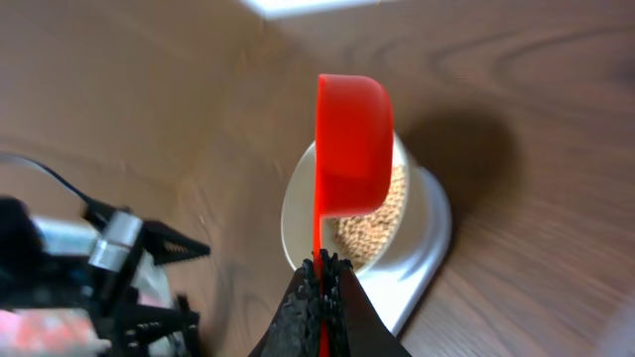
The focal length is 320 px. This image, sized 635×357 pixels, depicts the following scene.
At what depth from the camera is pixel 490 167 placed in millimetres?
315

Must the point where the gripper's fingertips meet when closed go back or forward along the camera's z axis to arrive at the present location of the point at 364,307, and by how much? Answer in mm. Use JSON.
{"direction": "back", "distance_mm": 27}

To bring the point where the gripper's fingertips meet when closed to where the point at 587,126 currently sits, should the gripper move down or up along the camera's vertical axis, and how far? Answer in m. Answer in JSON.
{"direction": "up", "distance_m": 0.077}

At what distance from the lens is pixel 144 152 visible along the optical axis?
37.59 inches

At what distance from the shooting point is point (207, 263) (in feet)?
2.372

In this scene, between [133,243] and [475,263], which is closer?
[475,263]

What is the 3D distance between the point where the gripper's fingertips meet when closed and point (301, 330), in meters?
0.030

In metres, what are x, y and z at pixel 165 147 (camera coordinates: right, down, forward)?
(-0.454, -0.090, 0.977)

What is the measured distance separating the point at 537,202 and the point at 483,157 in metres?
0.068

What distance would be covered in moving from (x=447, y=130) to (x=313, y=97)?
0.303 m

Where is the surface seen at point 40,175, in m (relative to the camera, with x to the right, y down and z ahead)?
(-0.748, -0.005, 0.869)

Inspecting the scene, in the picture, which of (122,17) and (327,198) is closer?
(327,198)

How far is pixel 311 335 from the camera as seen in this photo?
2.50 inches

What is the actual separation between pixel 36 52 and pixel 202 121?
419 mm

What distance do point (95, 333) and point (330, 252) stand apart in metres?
0.246

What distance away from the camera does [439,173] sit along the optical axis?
13.99 inches

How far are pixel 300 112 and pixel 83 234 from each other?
0.800 metres

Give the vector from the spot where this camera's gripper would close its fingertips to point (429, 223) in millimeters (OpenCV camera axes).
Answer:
(110, 10, 212)

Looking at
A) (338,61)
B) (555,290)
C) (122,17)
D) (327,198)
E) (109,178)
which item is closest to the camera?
(327,198)

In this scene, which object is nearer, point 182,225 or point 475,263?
point 475,263

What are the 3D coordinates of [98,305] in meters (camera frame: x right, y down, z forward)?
(-0.208, 0.124, 0.307)

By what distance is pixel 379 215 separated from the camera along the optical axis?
1.128 feet

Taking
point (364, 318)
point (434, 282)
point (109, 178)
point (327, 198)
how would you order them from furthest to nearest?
point (109, 178) → point (434, 282) → point (327, 198) → point (364, 318)

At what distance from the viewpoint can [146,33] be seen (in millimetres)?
855

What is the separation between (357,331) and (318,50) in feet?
2.146

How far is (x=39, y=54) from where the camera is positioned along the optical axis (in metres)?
0.775

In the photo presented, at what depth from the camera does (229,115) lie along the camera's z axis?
0.920m
